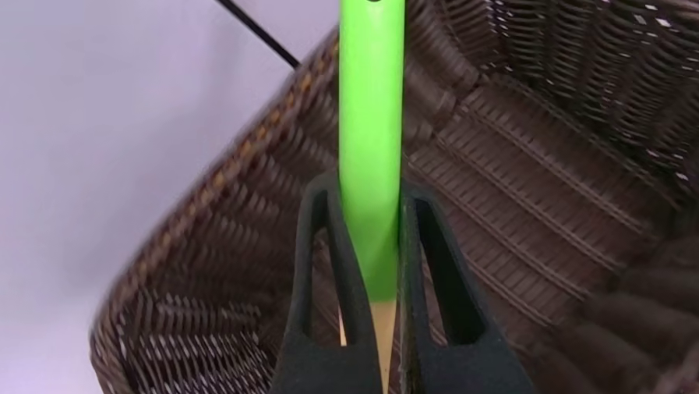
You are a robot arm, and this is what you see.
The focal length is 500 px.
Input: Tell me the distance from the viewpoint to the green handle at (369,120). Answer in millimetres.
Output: 113
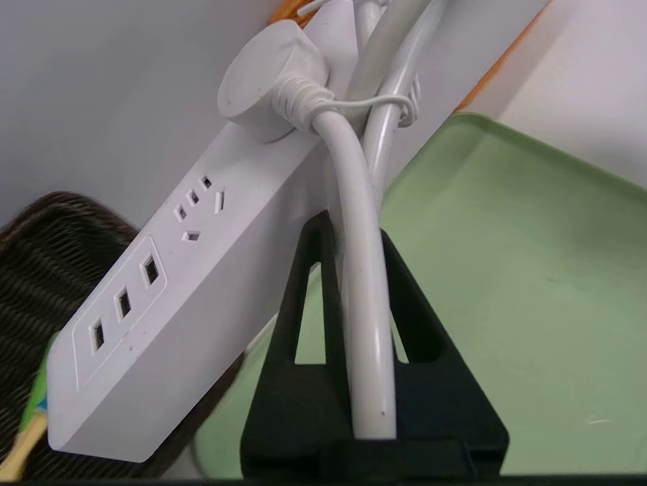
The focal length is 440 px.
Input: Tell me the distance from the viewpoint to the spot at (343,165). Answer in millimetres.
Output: 108
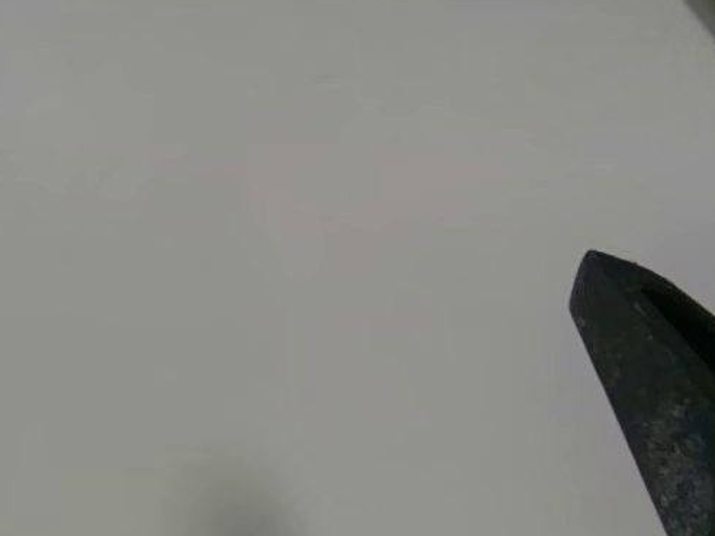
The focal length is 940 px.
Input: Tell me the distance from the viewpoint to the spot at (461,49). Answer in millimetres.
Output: 332
